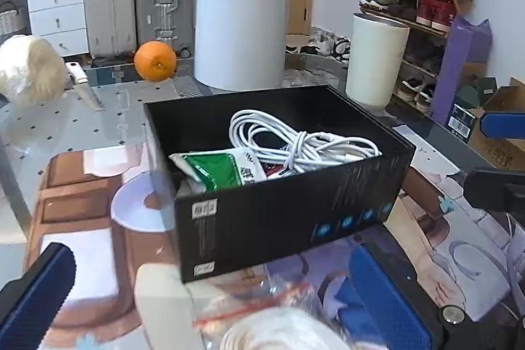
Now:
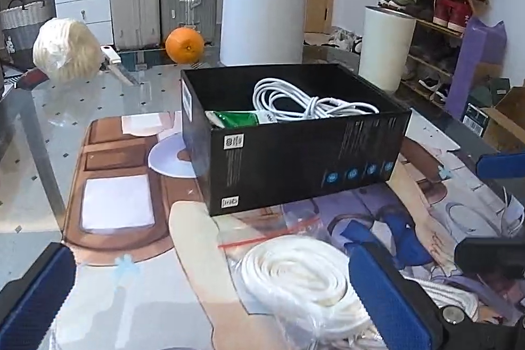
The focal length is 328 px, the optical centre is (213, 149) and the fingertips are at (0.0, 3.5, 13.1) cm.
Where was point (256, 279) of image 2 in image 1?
out of view
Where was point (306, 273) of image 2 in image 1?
out of view
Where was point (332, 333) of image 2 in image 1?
out of view
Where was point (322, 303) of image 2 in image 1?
out of view
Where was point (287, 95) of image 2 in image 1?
[269, 129]
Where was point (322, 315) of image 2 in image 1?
out of view
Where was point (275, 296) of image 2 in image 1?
out of view
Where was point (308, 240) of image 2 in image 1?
[295, 316]
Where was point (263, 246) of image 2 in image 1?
[244, 325]
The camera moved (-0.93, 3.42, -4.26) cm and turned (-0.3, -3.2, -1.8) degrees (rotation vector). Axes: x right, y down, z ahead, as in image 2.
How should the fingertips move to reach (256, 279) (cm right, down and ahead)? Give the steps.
Match in image 1: out of view, so can't triangulate
Depth by eye: about 17.3 cm
Right of the camera: about 2.4 cm
Down from the camera: about 7.3 cm
Offset = (right, down, depth) - fingertips = (2.4, 7.3, 17.3) - (0.0, 3.5, 13.1) = (2.4, 3.8, 4.2) cm
Between the fingers? no
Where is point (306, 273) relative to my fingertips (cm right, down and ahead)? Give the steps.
Match in image 1: out of view, so can't triangulate
Depth by eye: about 17.1 cm
Right of the camera: about 5.3 cm
Down from the camera: about 7.0 cm
Offset = (right, down, depth) - fingertips = (5.3, 7.0, 17.1) - (0.0, 3.5, 13.1) = (5.3, 3.5, 4.0) cm
Between the fingers? no
